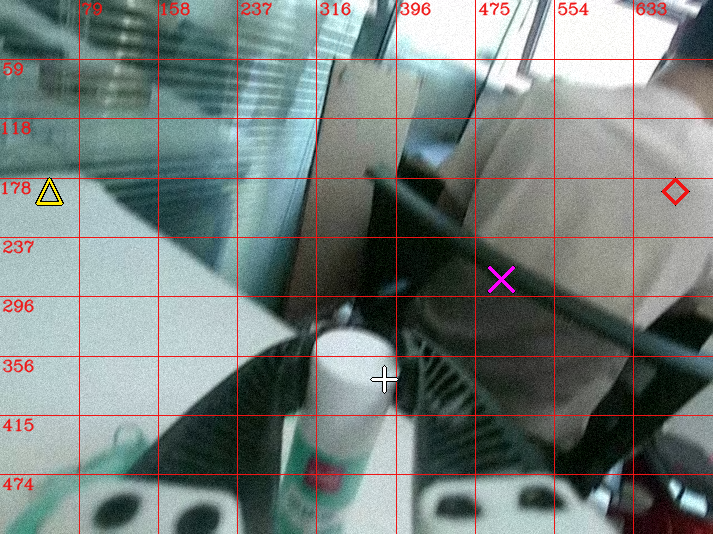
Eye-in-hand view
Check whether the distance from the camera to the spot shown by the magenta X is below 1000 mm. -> Yep
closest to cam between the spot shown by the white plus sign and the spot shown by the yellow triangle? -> The spot shown by the white plus sign
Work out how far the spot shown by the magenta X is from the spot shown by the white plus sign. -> 484 mm
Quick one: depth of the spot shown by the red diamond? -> 758 mm
